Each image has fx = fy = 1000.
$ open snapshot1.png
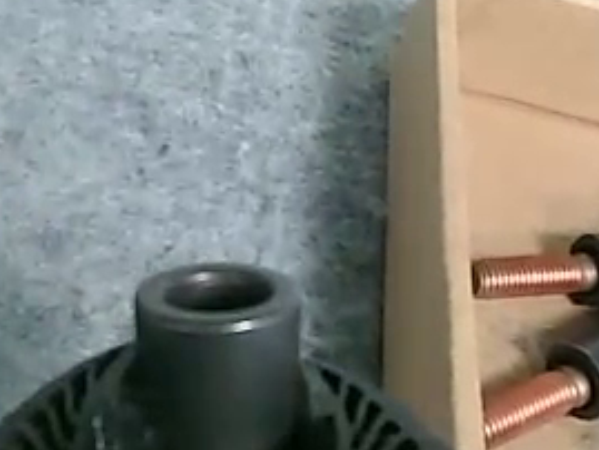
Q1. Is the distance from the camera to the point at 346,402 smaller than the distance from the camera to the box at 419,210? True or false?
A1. True

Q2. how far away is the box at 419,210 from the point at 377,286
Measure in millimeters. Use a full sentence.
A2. From the point at 377,286 to the box at 419,210 it is 25 millimeters.

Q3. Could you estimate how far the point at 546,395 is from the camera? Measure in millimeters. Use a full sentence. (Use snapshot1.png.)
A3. The z-distance from the camera to the point at 546,395 is 215 millimeters.

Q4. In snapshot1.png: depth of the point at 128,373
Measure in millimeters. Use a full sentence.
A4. Along the camera's viewing axis, the point at 128,373 is 115 millimeters out.

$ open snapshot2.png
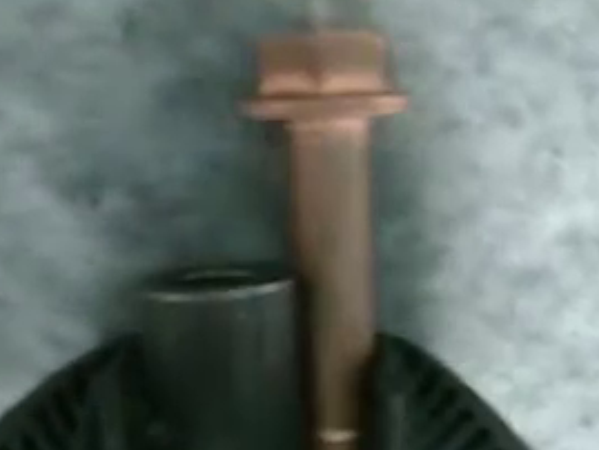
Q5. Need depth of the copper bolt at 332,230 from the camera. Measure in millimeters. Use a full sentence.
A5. The estimated depth of the copper bolt at 332,230 from the camera is 126 millimeters.

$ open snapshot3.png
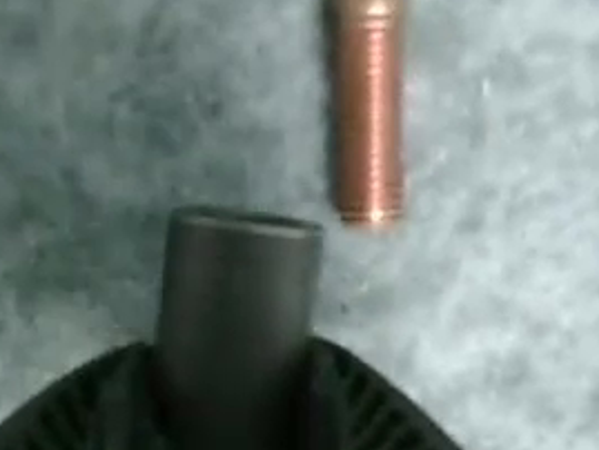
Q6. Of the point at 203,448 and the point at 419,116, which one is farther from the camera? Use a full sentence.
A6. Depth comparison of the point at 419,116 and the point at 203,448: the farther is the point at 419,116.

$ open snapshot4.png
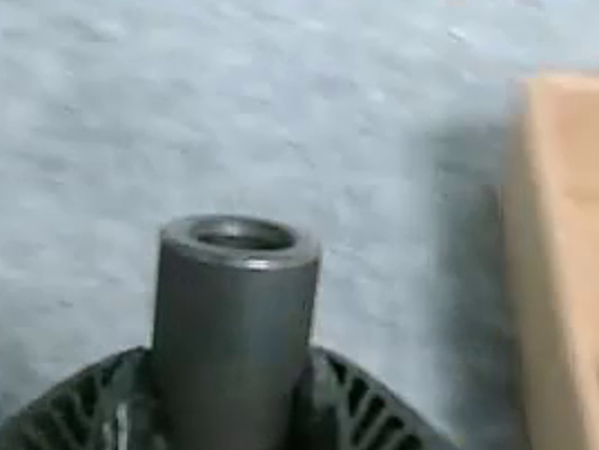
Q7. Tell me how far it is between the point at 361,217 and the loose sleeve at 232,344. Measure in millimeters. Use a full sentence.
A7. Measured in 3D, the distance from the point at 361,217 to the loose sleeve at 232,344 is 165 millimeters.

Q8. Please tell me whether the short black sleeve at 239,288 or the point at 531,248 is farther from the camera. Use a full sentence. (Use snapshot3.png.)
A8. Checking the short black sleeve at 239,288 against the point at 531,248, the farther from the camera turns out to be the point at 531,248.

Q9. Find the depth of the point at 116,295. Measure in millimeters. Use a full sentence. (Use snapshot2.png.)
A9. The range from the camera to the point at 116,295 is 135 millimeters.

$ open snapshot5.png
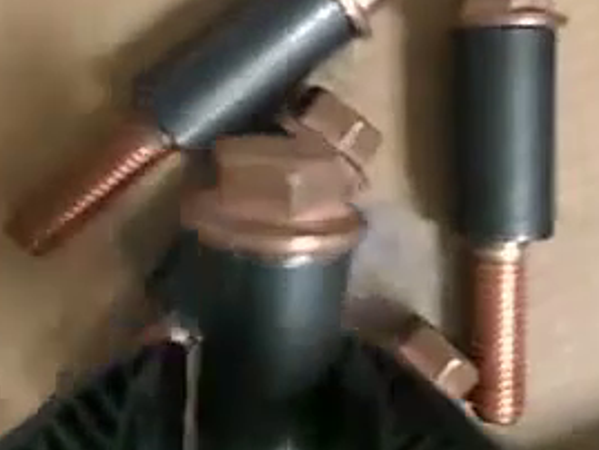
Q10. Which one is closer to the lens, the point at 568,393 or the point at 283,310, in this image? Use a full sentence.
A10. Checking the point at 568,393 against the point at 283,310, the one with less depth is the point at 283,310.

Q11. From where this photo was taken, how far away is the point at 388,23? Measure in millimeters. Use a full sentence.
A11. The distance from the camera to the point at 388,23 comes out to 186 millimeters.

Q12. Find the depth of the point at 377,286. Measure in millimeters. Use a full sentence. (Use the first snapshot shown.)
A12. Along the camera's viewing axis, the point at 377,286 is 235 millimeters out.

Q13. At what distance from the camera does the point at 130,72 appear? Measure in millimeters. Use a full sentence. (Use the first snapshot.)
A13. The range from the camera to the point at 130,72 is 251 millimeters.

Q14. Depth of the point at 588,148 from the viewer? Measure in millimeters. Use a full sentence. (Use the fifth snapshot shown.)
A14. The scene depth at the point at 588,148 is 188 millimeters.

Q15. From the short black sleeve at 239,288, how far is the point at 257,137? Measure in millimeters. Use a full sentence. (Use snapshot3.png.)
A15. The straight-line distance between the short black sleeve at 239,288 and the point at 257,137 is 30 millimeters.

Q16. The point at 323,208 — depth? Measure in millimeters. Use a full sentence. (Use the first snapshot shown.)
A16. The camera sees the point at 323,208 at a depth of 244 millimeters.

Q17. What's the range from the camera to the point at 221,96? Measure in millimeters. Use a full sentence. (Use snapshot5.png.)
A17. The camera is separated from the point at 221,96 by 170 millimeters.

